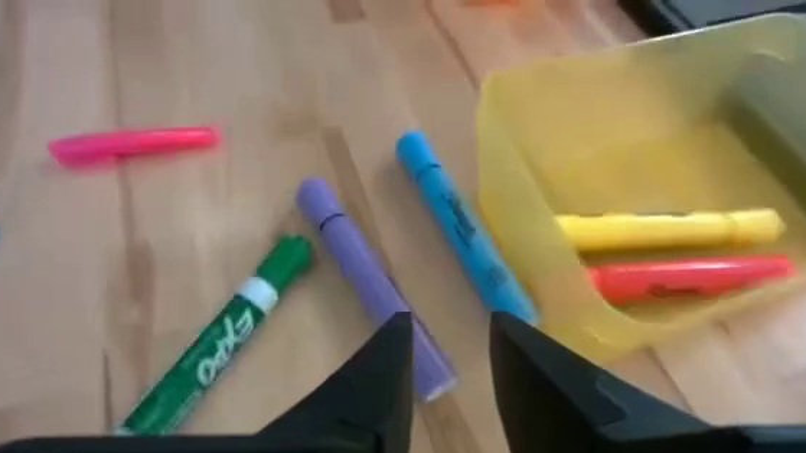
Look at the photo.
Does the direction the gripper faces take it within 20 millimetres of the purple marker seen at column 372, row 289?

No

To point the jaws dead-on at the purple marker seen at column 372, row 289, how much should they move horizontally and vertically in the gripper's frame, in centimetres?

Left: 2.9 centimetres, down: 3.0 centimetres

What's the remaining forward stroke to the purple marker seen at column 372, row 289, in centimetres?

9.1 centimetres

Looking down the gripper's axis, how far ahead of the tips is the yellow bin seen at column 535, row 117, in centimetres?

14.7 centimetres

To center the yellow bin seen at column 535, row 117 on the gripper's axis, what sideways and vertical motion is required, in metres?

Right: 0.049 metres, up: 0.038 metres

